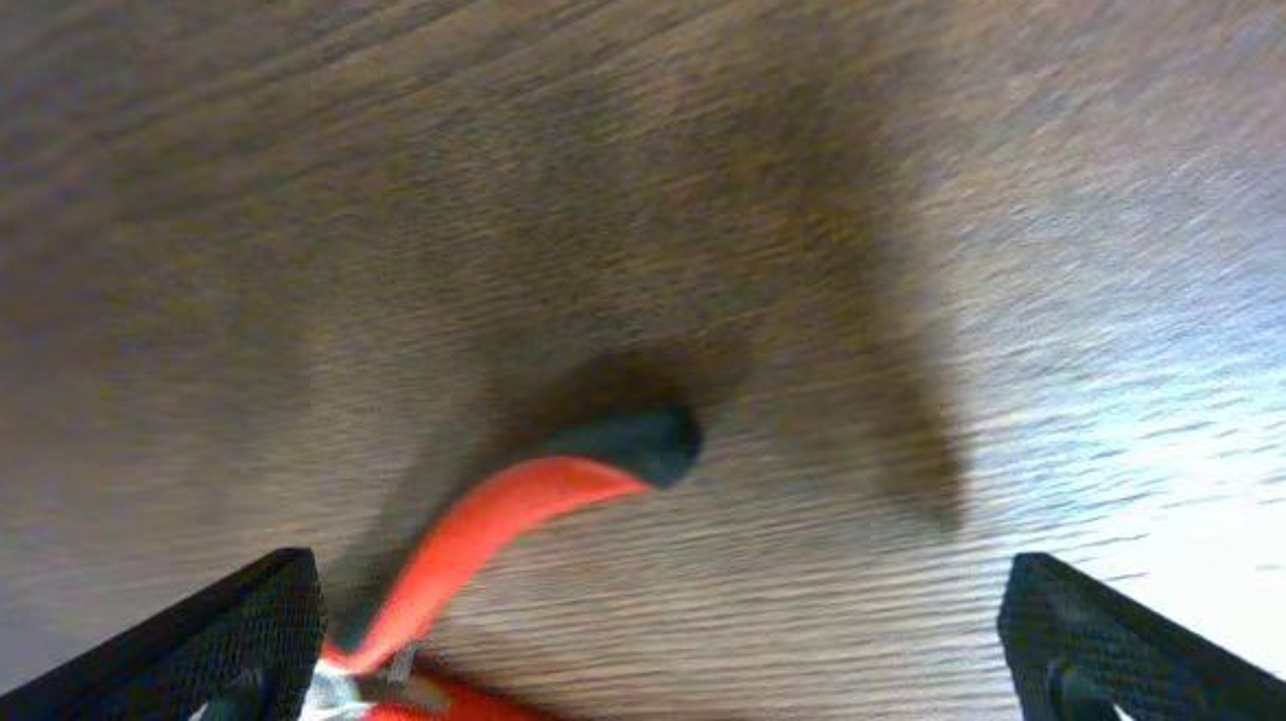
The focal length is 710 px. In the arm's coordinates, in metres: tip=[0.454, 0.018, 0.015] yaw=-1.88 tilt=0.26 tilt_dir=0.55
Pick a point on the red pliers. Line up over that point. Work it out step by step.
Red pliers: at (620, 457)
Going straight down, the gripper lands at: (682, 501)
Offset right in the picture ≈ -0.009 m
Offset up in the picture ≈ 0.010 m
Picture right, in the arm's axes = (cos(yaw), sin(yaw)) = (cos(-1.88), sin(-1.88)) = (-0.304, -0.953)
Picture up, in the arm's axes = (-sin(yaw), cos(yaw)) = (0.953, -0.304)
Move = offset right * picture right + offset up * picture up = -0.009 * (-0.304, -0.953) + 0.010 * (0.953, -0.304) = (0.012, 0.006) m
New position = tip + move = (0.454, 0.018) + (0.012, 0.006) = (0.466, 0.024) m
Distance to move = sqrt(0.012^2 + 0.006^2) = 0.013 m
Already lined up (within 0.02 m)? 0.013 < 0.02, so yes
